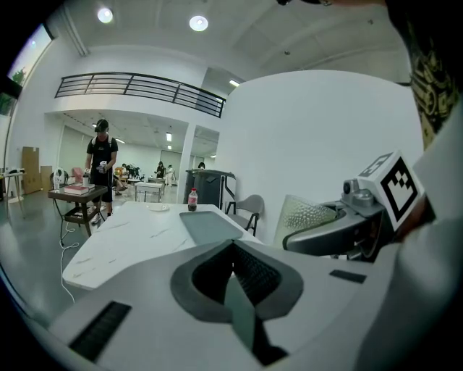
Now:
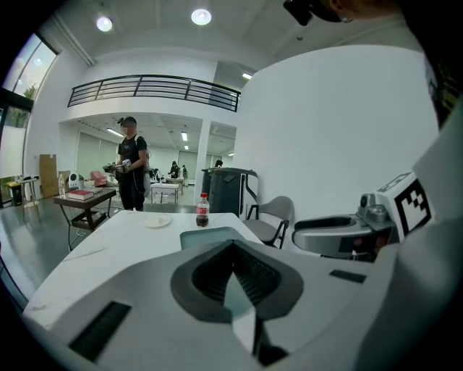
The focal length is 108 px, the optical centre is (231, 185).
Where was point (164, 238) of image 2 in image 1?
[168, 217]
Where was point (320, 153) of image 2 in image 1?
[285, 160]
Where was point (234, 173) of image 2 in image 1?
[215, 175]
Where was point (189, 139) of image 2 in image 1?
[173, 140]
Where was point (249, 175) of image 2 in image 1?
[228, 177]
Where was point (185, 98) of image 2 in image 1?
[173, 101]
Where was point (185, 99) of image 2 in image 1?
[173, 102]
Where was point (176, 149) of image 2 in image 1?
[158, 148]
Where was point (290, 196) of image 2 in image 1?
[261, 194]
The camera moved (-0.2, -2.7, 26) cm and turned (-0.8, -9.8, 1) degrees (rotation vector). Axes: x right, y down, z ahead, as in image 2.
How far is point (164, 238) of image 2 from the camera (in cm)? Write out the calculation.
Match in image 1: (168, 217)
Lens distortion: too large to triangulate
Depth ≈ 35.4 cm
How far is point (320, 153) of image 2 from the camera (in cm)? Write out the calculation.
Match in image 1: (285, 160)
Lens distortion: too large to triangulate
Depth ≈ 92.7 cm
